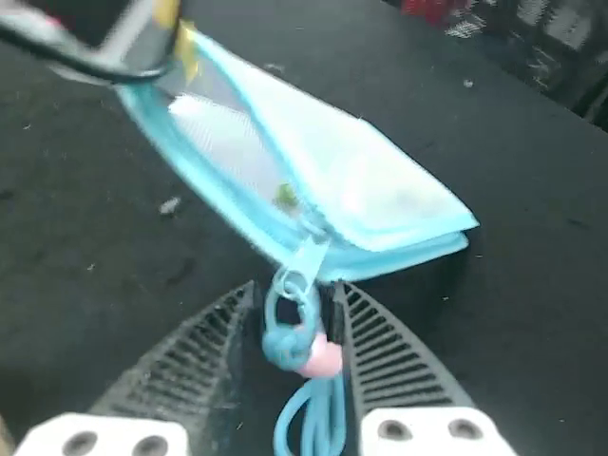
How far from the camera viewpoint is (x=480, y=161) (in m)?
0.338

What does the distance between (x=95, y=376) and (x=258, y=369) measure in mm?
83

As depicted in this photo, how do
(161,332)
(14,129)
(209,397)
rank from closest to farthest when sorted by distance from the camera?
1. (209,397)
2. (161,332)
3. (14,129)

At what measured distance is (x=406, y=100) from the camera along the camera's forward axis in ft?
1.228

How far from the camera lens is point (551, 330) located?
0.850 feet

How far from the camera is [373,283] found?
10.45 inches

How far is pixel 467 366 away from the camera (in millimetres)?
242

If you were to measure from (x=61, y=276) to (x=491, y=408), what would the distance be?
251 mm

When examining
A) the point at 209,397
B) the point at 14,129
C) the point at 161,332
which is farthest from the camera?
the point at 14,129

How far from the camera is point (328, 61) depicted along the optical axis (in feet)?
1.307

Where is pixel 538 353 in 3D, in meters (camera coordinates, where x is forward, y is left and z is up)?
(0.250, -0.138, -0.076)

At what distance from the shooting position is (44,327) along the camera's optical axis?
0.766 ft

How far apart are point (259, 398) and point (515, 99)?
0.337m

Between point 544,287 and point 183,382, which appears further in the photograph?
point 544,287

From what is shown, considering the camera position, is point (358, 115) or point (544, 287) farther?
point (358, 115)

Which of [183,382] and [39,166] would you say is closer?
[183,382]

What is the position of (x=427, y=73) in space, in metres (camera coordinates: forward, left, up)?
(0.399, -0.119, 0.138)

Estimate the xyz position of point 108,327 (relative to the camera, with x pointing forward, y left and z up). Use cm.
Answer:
(23.6, 10.4, -5.7)

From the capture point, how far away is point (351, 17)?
445 mm

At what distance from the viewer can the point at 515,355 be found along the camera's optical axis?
9.75 inches

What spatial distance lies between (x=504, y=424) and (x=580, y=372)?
60 mm

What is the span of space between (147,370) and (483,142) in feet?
1.089

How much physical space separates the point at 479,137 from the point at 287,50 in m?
0.189
